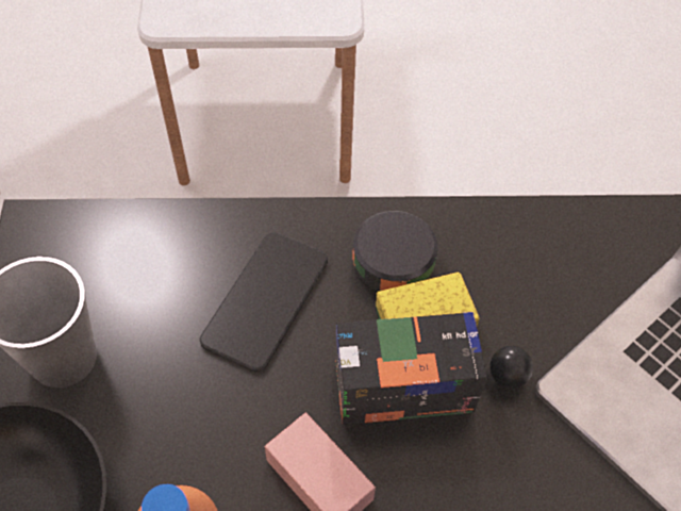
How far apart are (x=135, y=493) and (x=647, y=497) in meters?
0.45

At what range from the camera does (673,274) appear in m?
0.87

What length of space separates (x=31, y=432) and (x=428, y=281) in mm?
388

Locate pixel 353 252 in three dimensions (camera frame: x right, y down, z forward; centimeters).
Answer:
(1.3, -0.3, 85.8)

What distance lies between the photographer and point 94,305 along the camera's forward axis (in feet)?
2.79

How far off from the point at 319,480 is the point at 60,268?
0.29 metres

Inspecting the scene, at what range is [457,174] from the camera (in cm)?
205.2

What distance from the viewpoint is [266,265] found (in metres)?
0.87

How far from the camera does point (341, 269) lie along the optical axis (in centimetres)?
87.8

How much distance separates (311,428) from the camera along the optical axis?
745 mm

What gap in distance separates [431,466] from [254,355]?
0.20m

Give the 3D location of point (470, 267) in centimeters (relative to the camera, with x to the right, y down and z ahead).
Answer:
(13.5, 1.3, 88.2)

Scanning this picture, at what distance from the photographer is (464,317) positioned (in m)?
0.76

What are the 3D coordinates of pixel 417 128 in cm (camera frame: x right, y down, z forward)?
(19.2, -31.7, 212.9)

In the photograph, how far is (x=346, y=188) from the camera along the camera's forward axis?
6.633ft

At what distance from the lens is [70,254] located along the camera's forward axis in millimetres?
883
